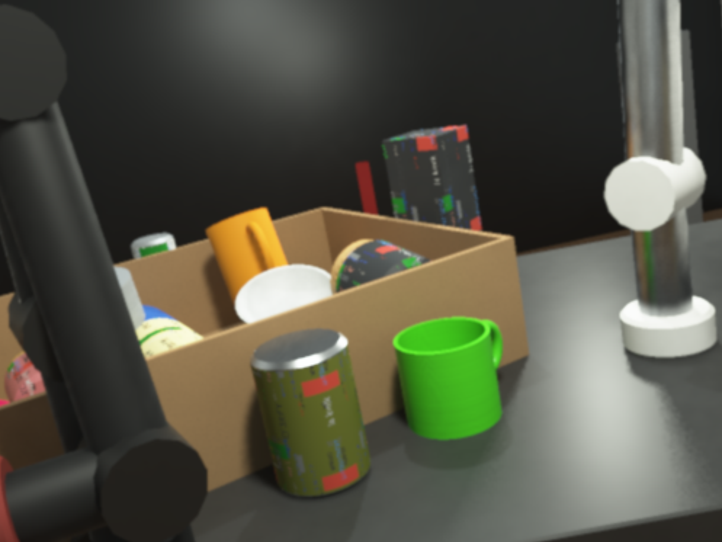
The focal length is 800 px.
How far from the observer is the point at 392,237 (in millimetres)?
938

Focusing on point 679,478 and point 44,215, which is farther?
point 679,478

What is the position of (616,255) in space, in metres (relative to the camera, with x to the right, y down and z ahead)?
(0.337, -0.021, 1.048)

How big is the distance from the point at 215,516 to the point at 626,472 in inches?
11.77

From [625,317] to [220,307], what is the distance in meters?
0.52

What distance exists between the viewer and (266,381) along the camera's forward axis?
22.60 inches

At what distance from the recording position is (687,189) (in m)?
0.69

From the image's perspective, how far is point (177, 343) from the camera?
71.8 centimetres

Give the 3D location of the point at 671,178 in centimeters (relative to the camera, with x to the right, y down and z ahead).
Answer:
(26.0, -7.8, 66.6)

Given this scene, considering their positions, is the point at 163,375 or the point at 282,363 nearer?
the point at 282,363

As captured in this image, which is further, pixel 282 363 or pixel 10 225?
pixel 282 363

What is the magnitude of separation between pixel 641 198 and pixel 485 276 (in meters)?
0.15

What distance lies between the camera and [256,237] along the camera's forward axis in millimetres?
892

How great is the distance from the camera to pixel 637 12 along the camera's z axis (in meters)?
0.65

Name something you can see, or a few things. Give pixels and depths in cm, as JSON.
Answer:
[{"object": "can", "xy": [311, 411], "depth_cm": 57.2}, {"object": "mug", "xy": [246, 249], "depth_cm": 92.0}, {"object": "bowl", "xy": [282, 291], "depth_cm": 88.0}]

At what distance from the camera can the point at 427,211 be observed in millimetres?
928

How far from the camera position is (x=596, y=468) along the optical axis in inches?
22.19

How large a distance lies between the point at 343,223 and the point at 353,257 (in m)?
0.27
